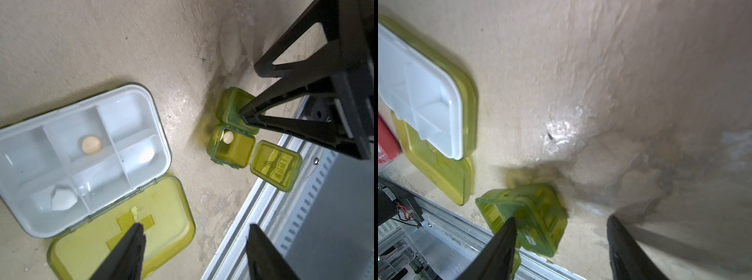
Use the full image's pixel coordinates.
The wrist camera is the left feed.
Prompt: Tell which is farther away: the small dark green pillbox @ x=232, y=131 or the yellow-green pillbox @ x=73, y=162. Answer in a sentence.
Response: Seen from the camera, of the small dark green pillbox @ x=232, y=131 and the yellow-green pillbox @ x=73, y=162 the further one is the small dark green pillbox.

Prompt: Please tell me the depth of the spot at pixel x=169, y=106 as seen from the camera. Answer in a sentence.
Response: The estimated depth of the spot at pixel x=169, y=106 from the camera is 15.2 cm.

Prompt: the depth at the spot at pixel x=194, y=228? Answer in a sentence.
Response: The depth of the spot at pixel x=194, y=228 is 18.4 cm.

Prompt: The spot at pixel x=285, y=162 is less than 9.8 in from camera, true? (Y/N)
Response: Y

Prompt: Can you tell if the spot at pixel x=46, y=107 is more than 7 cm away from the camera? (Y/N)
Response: Y

